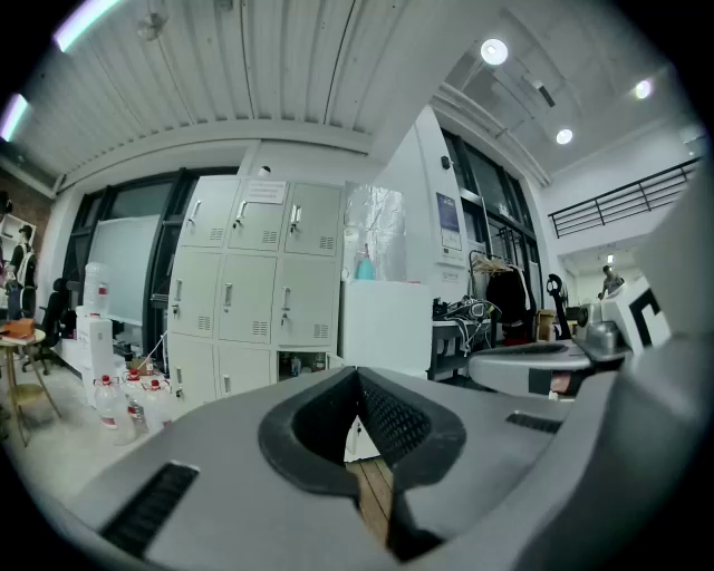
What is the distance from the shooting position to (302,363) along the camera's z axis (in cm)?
104.6

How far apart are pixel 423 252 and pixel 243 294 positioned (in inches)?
57.63

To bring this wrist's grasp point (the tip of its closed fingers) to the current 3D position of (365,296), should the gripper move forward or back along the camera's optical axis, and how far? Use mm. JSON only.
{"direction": "forward", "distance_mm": 701}

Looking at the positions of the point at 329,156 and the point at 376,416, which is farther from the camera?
the point at 329,156

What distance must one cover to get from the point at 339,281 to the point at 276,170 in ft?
4.04

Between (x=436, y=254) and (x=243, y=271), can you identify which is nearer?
(x=243, y=271)

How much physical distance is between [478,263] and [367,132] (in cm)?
188.6

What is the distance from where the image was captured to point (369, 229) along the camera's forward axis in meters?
1.00

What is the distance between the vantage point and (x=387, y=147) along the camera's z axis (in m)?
1.38

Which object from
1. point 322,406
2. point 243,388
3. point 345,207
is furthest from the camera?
point 345,207

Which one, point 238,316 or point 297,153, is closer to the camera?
point 238,316

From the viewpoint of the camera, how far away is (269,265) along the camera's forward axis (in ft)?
2.47

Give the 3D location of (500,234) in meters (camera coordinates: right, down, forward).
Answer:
(2.768, -0.979, 2.594)

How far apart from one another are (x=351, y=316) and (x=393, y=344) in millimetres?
265

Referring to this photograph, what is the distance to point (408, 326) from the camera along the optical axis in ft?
2.82

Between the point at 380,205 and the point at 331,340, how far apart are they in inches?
34.95

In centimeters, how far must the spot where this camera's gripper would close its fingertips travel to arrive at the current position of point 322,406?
4.7

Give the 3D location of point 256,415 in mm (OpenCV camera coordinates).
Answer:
(-36, 47, 46)

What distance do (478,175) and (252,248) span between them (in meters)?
3.83

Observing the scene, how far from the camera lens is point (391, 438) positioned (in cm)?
6.5

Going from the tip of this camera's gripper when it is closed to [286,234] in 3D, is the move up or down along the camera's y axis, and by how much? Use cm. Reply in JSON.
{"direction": "up", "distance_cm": 30.8}

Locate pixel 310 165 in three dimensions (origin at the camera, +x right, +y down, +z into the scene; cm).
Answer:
(-41.8, -109.3, 131.5)

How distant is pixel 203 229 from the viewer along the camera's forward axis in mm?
669

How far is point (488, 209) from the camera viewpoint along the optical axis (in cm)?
235.9

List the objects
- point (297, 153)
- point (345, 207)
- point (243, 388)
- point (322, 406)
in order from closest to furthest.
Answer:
point (322, 406) < point (243, 388) < point (345, 207) < point (297, 153)

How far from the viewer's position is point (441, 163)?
182.8cm

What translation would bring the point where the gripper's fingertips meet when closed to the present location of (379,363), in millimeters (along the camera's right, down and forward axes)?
(108, 337, 687)
